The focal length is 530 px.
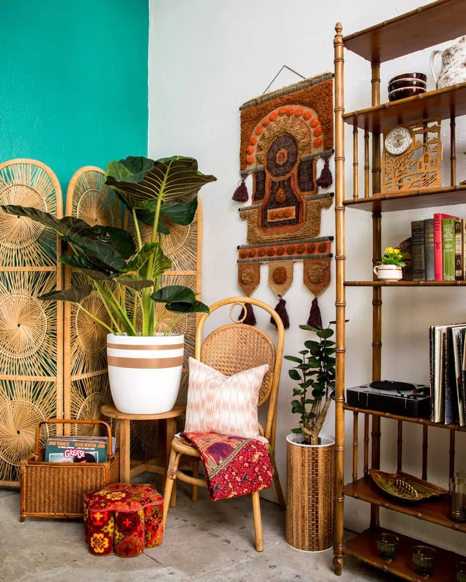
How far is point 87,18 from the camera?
10.3 ft

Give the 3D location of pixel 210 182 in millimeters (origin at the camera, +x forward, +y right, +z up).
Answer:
(2793, -117, 572)

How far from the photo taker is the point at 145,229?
10.1 feet

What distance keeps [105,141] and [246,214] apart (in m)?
1.06

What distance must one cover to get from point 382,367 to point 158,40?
254 cm

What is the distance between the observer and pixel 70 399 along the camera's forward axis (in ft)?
8.93

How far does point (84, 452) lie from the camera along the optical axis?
246cm

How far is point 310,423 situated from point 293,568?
1.78ft

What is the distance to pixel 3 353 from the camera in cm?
277

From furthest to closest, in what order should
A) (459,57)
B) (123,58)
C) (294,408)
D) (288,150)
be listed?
(123,58)
(288,150)
(294,408)
(459,57)

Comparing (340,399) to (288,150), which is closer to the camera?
(340,399)

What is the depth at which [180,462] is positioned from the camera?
2.77m

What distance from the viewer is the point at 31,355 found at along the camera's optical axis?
9.02 ft

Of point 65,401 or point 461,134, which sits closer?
point 461,134

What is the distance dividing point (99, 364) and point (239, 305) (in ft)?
2.73

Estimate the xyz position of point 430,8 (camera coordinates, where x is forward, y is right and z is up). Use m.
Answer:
(1.70, 0.63, 0.90)

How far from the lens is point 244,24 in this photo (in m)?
2.89

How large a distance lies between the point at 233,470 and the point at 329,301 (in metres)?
0.89

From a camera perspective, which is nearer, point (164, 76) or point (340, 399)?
point (340, 399)

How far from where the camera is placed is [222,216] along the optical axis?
3.02 m

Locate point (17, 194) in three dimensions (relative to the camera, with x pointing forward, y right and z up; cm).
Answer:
(276, -112, 50)

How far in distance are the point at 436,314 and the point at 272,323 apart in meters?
0.86

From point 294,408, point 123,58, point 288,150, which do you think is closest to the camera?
point 294,408
